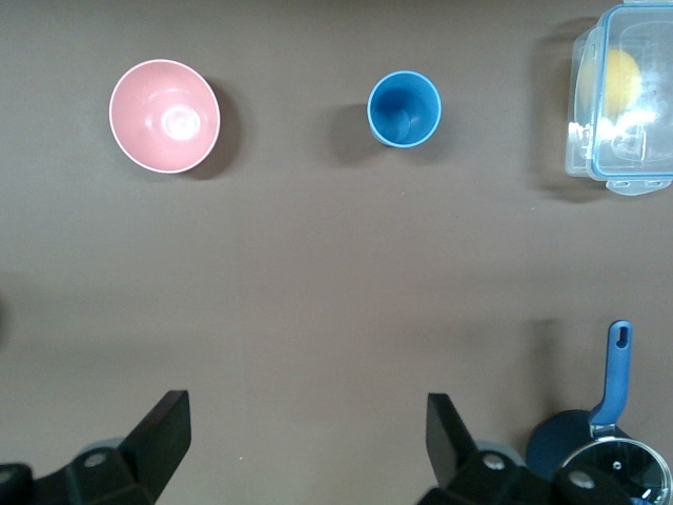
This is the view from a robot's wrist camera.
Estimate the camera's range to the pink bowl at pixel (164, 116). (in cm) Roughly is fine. Depth: 54 centimetres.
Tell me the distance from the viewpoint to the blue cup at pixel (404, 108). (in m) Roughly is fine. I'd estimate 0.55 metres.
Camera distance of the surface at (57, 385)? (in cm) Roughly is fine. Maybe 61 centimetres.
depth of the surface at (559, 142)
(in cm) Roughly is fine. I'd say 57 centimetres.
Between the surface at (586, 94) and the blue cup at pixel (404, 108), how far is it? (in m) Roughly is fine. Estimated: 0.23 metres.
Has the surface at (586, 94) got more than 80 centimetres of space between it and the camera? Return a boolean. false
